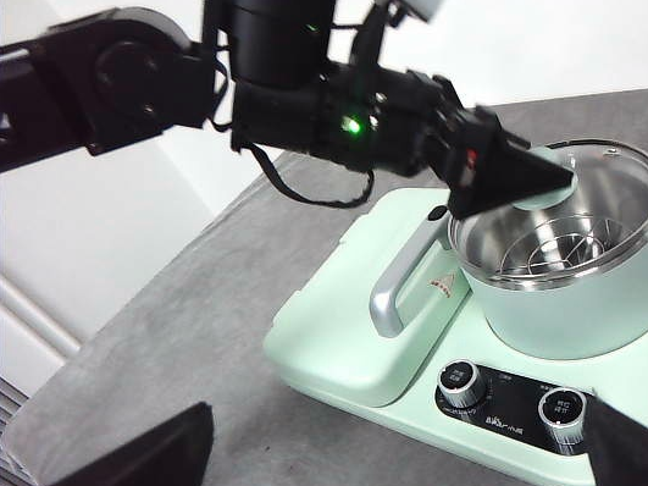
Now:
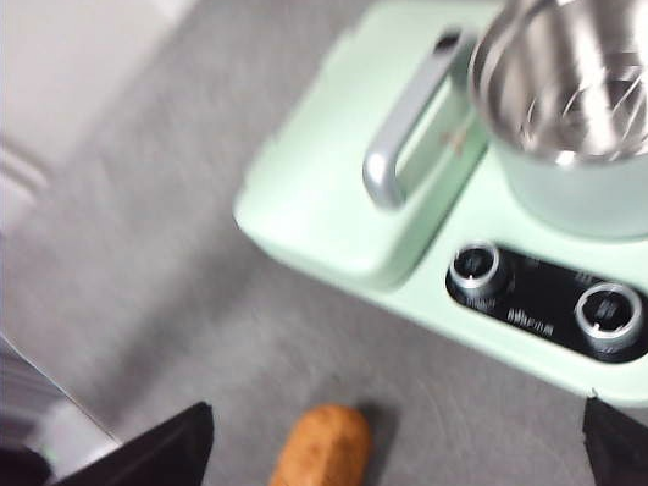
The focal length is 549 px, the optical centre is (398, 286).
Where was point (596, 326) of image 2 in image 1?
[555, 423]
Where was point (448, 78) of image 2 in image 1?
[438, 241]
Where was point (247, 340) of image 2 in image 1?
[257, 465]
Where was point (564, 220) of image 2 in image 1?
[529, 342]
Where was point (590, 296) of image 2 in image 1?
[548, 397]
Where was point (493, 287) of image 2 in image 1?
[473, 395]
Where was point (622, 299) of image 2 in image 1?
[573, 397]
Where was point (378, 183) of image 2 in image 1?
[382, 311]
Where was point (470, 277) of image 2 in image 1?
[454, 389]
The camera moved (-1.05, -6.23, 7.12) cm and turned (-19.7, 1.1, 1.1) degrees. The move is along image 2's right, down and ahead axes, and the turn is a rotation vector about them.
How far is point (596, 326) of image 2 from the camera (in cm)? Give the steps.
Match in image 1: (555, 423)
Lens distortion: small
With the camera's turn undone = (555, 423) rotated by (19.7, -1.1, -1.1) degrees = (541, 228)
Parallax in y = 228 - 326 = -98 px
Pixels from centre = 228 - 286 = -58 px
Depth = (focal length * move down - pixels from centre * move ahead) / parallax = (549 * (-6.23) - (-58) * 7.12) / (-98) = (-3420.27 - (-412.96)) / (-98) = -3007.31 / (-98) = 30.7 cm
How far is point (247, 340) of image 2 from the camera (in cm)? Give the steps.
Match in image 1: (257, 465)
Lens distortion: small
With the camera's turn undone = (257, 465) rotated by (19.7, -1.1, -1.1) degrees = (254, 273)
Parallax in y = 273 - 340 = -67 px
Pixels from centre = 273 - 286 = -13 px
Depth = (focal length * move down - pixels from centre * move ahead) / parallax = (549 * (-6.23) - (-13) * 7.12) / (-67) = (-3420.27 - (-92.56)) / (-67) = -3327.71 / (-67) = 49.7 cm
